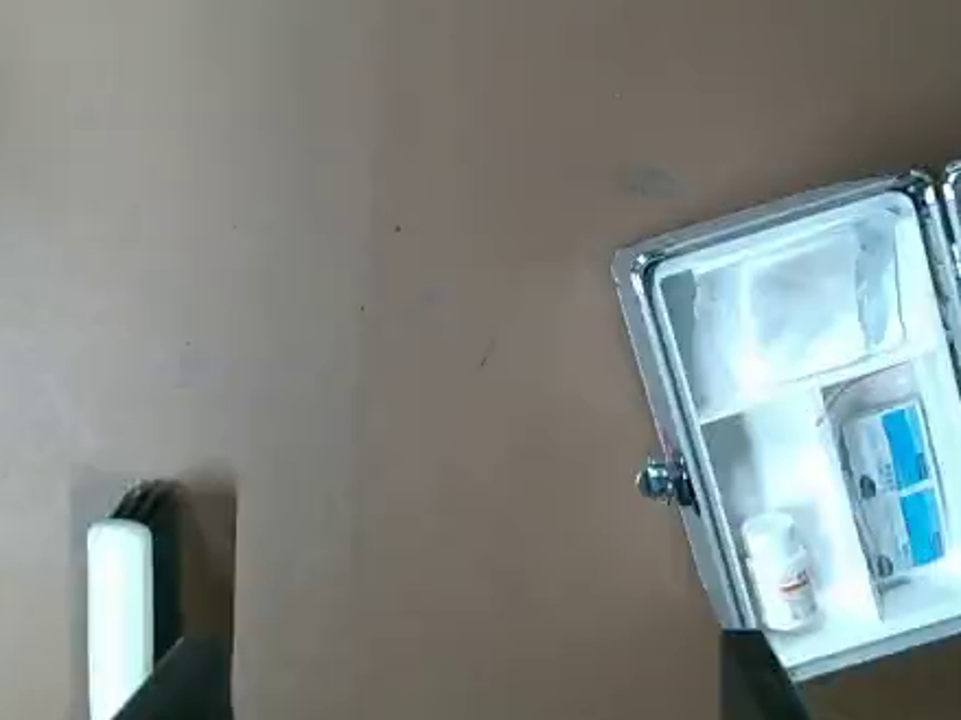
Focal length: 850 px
<question>Work out how far the gripper fingertips are from the small white bottle.
A. 50.6 cm
B. 24.0 cm
C. 34.8 cm</question>
<answer>C.</answer>
